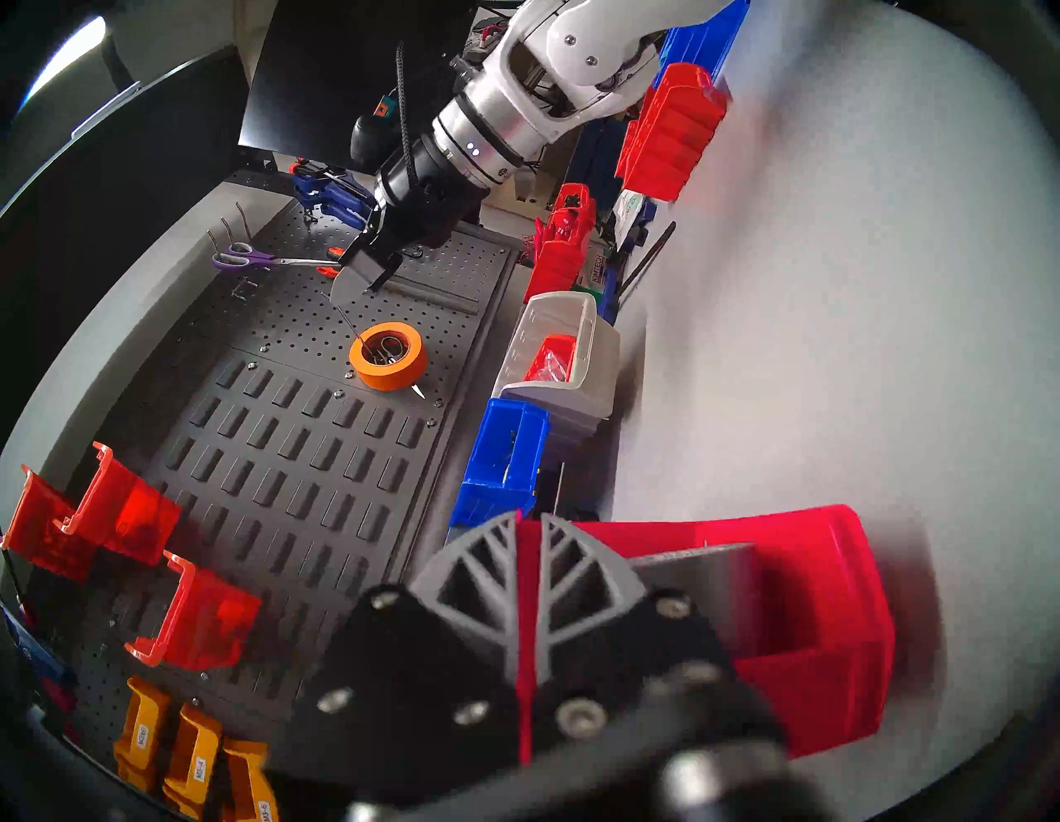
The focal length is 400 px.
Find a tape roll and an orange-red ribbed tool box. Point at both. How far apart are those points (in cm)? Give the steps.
Tape roll: pixel (395, 375), depth ≈ 59.2 cm
Orange-red ribbed tool box: pixel (664, 143), depth ≈ 46.2 cm
Offset across the image ≈ 46.1 cm
Depth offset = 59.2 − 46.2 = 13.0 cm
Straight-line distance = √(offset across the image² + depth offset²) = √(46.1² + 13.0²) = 47.9 cm
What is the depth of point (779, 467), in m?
0.204
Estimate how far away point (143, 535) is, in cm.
38.3
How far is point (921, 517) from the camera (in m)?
0.117
